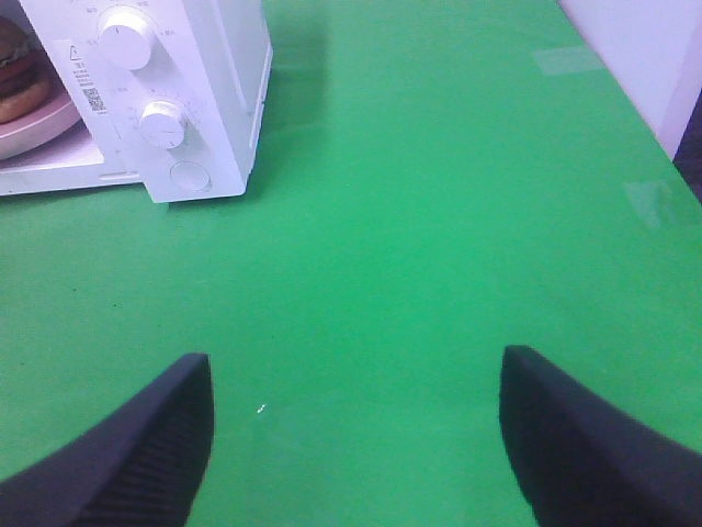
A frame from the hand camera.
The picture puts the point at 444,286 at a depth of 18.0 inches.
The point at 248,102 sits 22.1 inches from the camera.
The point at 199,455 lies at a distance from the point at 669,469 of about 3.2 inches.
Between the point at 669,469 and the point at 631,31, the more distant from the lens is the point at 631,31.
